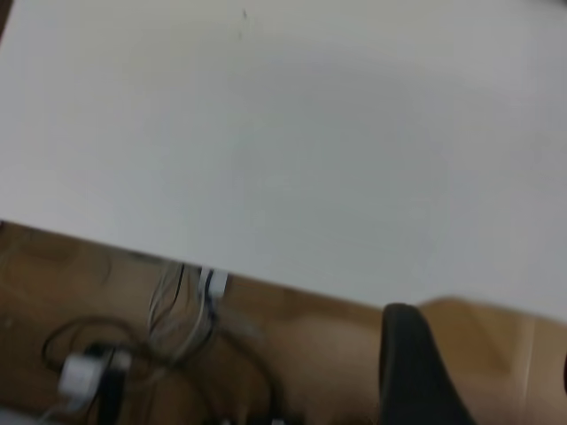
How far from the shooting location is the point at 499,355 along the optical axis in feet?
3.73

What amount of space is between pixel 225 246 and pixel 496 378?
2.872ft

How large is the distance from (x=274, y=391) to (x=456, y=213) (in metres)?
0.75

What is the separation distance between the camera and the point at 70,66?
49.4 centimetres

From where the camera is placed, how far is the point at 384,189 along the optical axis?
46.5 centimetres

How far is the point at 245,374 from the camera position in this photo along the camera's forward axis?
110.6 centimetres

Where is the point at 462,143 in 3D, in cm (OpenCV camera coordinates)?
(14.9, -6.5, 47.1)

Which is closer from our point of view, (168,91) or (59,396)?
(168,91)

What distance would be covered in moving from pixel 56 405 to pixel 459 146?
97.9cm

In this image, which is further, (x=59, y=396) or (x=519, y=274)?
(x=59, y=396)

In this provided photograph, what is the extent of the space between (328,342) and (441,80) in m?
0.73

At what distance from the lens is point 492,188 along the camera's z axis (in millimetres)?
463

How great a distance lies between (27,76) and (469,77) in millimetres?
395

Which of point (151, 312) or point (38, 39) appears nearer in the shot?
point (38, 39)

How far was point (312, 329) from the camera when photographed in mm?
1108

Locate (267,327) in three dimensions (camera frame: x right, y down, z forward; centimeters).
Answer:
(-4.4, 22.3, 111.6)

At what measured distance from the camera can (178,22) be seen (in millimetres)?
498

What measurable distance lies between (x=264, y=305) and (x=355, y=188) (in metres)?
0.69

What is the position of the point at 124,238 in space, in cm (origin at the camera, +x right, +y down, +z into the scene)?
(-14.0, 1.7, 46.4)

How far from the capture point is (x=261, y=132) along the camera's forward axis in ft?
1.57

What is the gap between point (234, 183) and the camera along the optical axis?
47.0cm
